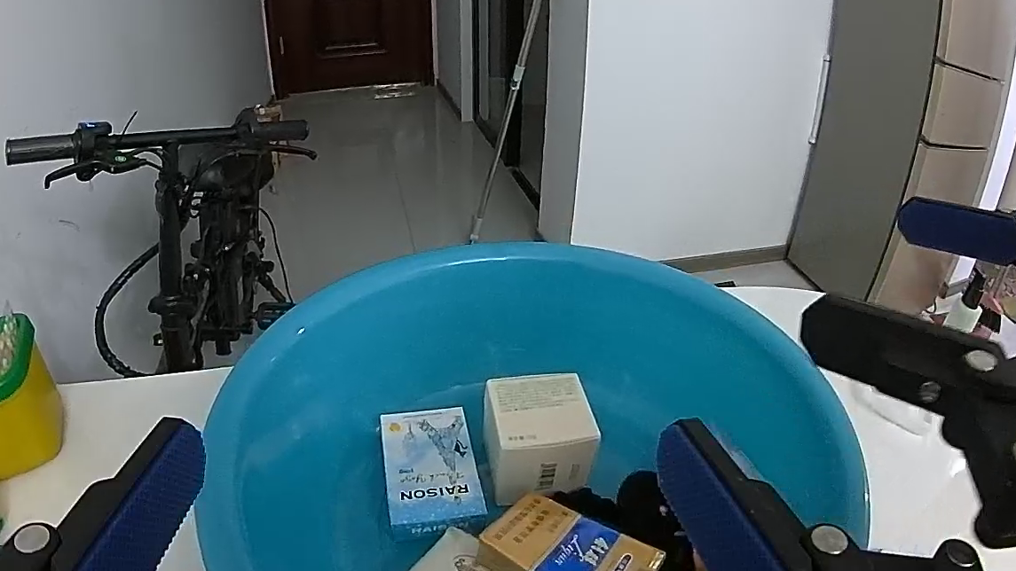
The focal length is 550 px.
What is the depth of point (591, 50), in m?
1.348
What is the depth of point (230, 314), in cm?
126.3
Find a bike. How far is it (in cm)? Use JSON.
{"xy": [171, 241], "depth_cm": 75.9}
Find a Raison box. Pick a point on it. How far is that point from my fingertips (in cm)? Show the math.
Where the fingertips would meet: pixel (430, 405), depth: about 13.1 cm
Raison box: pixel (433, 477), depth: about 30.9 cm
Forward = object depth - fingertip depth = 30.9 - 13.1 = 17.8 cm
Right of the fingertips: about 0.1 cm
Down from the fingertips: about 9.4 cm
Total distance = sqrt(forward^2 + right^2 + down^2) = sqrt(17.8^2 + 0.1^2 + 9.4^2) = 20.1 cm
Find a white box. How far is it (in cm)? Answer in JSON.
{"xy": [540, 446], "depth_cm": 28.5}
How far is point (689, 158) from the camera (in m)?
1.551
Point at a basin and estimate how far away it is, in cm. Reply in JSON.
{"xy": [343, 338], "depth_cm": 34.6}
